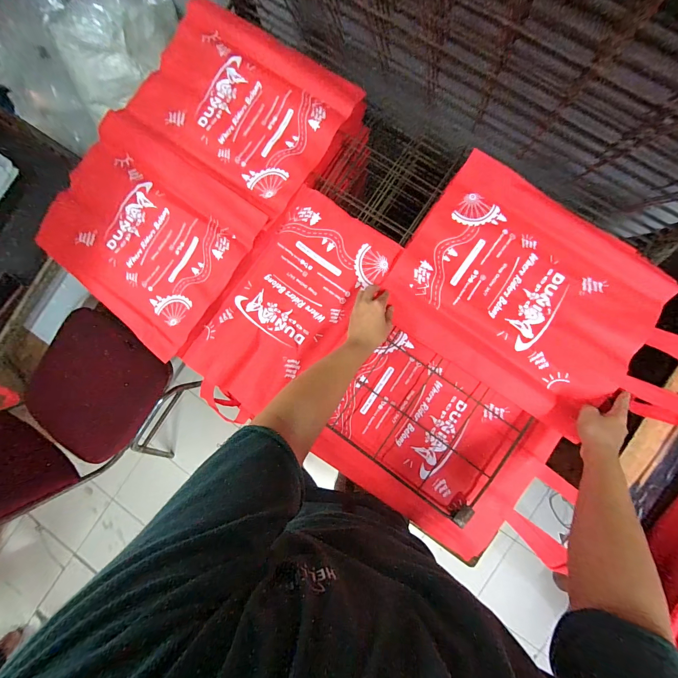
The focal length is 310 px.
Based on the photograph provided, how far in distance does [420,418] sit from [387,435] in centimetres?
7.3

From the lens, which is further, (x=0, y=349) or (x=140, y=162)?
(x=0, y=349)

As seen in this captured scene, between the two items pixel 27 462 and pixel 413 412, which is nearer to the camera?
pixel 413 412

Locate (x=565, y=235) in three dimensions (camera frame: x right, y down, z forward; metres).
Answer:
(0.433, -0.197, 0.589)

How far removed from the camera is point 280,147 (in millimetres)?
655

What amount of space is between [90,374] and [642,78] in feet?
4.674

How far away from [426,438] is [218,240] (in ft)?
1.917

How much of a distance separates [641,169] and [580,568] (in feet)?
1.912

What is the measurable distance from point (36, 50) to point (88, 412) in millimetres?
1318

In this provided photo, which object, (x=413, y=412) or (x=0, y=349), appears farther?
(x=0, y=349)

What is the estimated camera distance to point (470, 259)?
600 mm

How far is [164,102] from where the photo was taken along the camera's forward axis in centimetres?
66.5

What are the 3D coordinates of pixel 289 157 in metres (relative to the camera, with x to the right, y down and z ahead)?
(-0.105, -0.381, 0.648)

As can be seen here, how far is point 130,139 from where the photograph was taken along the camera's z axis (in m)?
0.664

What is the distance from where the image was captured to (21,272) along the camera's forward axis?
1.012 m

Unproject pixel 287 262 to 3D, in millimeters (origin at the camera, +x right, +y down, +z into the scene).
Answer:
(-107, -157, 635)

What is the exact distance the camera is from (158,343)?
0.642m

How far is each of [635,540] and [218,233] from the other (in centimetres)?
80.3

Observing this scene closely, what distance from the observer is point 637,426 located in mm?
544

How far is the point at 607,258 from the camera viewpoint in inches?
22.68

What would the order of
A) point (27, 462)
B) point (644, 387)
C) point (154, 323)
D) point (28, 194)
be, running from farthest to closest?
1. point (27, 462)
2. point (28, 194)
3. point (154, 323)
4. point (644, 387)

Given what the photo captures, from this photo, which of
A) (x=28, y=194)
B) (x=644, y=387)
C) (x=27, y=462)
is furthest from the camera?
(x=27, y=462)

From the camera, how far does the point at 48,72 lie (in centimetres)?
116.7
